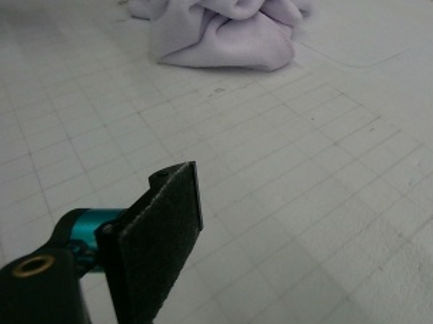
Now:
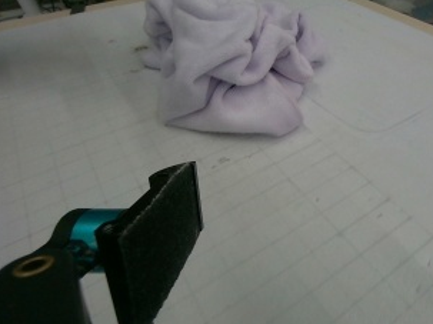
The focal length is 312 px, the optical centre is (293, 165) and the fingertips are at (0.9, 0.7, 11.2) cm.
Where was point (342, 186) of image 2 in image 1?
[335, 108]
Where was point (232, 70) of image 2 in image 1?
[225, 1]
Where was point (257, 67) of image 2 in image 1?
[249, 3]
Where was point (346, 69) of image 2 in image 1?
[332, 18]
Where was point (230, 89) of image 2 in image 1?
[223, 25]
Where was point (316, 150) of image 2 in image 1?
[308, 81]
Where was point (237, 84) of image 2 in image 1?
[230, 18]
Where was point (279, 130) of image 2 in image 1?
[272, 63]
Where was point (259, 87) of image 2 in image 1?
[251, 23]
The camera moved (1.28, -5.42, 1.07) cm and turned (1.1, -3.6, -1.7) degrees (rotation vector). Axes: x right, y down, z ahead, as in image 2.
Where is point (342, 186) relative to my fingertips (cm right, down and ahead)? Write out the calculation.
In image 1: (335, 108)
Lens distortion: small
Corrected for the turn = (335, 108) rotated by (-1.1, 3.6, 1.7) degrees = (357, 115)
Shift in y = 115 − 186 = -71 px
Pixels from centre = 115 − 165 = -50 px
Depth = (focal length × move down − pixels from centre × move ahead) / shift = (312 × (-5.42) − (-50) × 1.07) / (-71) = (-1691.04 − (-53.5)) / (-71) = -1637.54 / (-71) = 23.1 cm
Right of the camera = (x − centre x) × depth / focal length = (342 − 293) × 23.1 / 312 = 3.6 cm
Down from the camera = (y − centre y) × depth / focal length = (186 − 165) × 23.1 / 312 = 1.6 cm
Offset = (right, down, depth) − fingertips = (3.6, 1.6, 23.1) − (0.9, 0.7, 11.2) = (2.7, 0.9, 11.9) cm
Would closing now pinch that exact spot? no
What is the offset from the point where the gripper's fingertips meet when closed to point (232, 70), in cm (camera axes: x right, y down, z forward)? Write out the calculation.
In image 1: (225, 1)
Lens distortion: small
Corrected for the turn = (225, 1) rotated by (-1.1, 3.6, 1.7) degrees = (251, 9)
Shift in y = 9 − 70 = -61 px
Pixels from centre = 9 − 165 = -156 px
Depth = (focal length × move down − pixels from centre × move ahead) / shift = (312 × (-5.42) − (-156) × 1.07) / (-61) = (-1691.04 − (-166.92)) / (-61) = -1524.12 / (-61) = 25.0 cm
Right of the camera = (x − centre x) × depth / focal length = (232 − 293) × 25.0 / 312 = -4.9 cm
Down from the camera = (y − centre y) × depth / focal length = (70 − 165) × 25.0 / 312 = -7.6 cm
Offset = (right, down, depth) − fingertips = (-4.9, -7.6, 25.0) − (0.9, 0.7, 11.2) = (-5.8, -8.3, 13.8) cm
Would closing now pinch that exact spot? no
